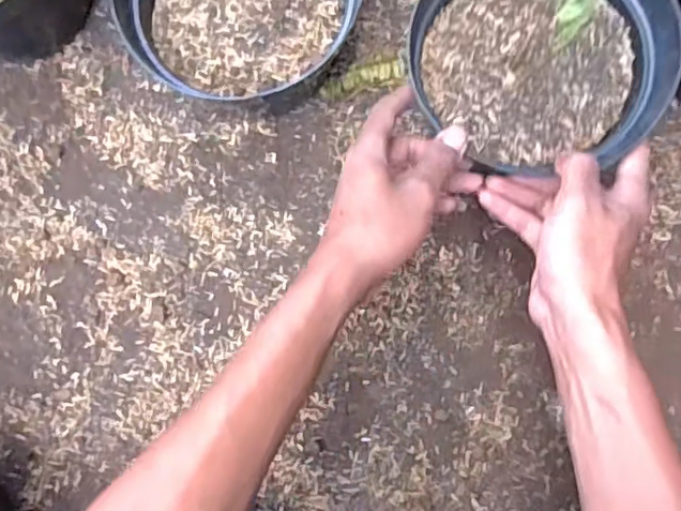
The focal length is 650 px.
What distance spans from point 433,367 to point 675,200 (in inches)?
9.46

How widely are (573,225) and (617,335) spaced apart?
6.8 centimetres

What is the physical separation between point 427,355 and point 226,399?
10.44 inches

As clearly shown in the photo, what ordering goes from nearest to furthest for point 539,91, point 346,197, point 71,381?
point 346,197 → point 539,91 → point 71,381

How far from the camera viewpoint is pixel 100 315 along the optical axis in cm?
53.9

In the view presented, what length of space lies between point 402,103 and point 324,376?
0.770 feet

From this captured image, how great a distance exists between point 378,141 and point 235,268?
7.57 inches

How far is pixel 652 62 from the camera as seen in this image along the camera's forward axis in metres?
0.457

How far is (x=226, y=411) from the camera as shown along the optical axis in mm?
315

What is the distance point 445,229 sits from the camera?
555mm

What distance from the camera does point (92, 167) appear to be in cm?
54.7

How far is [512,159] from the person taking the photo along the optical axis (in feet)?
1.519

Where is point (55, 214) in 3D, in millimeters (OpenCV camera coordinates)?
(-246, -35, 542)

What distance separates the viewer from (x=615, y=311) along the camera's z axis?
38.8 centimetres

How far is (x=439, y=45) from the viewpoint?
1.551ft

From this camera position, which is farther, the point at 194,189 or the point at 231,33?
the point at 194,189

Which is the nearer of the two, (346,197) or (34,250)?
(346,197)

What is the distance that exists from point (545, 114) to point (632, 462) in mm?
227

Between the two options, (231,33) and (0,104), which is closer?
(231,33)

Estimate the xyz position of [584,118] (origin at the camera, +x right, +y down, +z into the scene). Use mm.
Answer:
(166, -95, 464)

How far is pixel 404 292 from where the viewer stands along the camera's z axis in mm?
551

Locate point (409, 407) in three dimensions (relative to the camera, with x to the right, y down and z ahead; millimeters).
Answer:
(55, 125, 548)

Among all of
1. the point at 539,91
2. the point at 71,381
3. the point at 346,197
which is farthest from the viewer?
the point at 71,381
